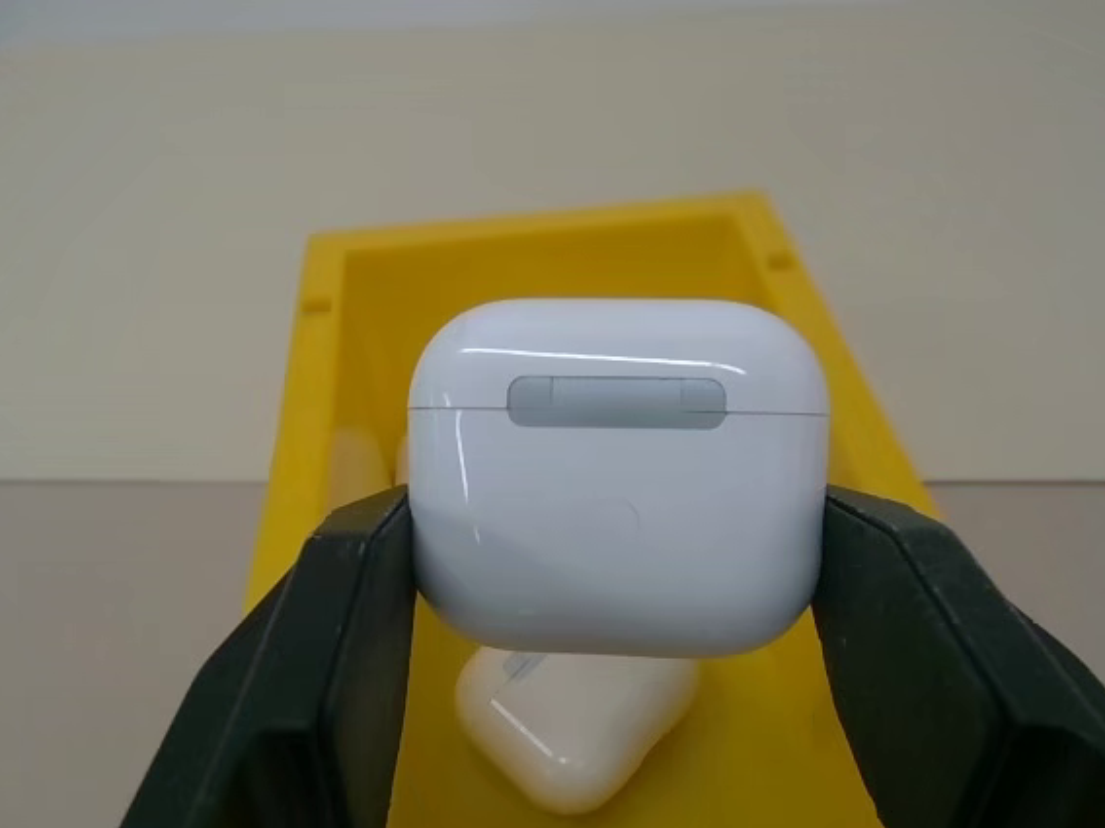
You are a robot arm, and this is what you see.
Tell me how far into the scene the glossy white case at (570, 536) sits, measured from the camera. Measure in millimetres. 89 millimetres
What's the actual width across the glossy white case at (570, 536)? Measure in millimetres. 49 millimetres
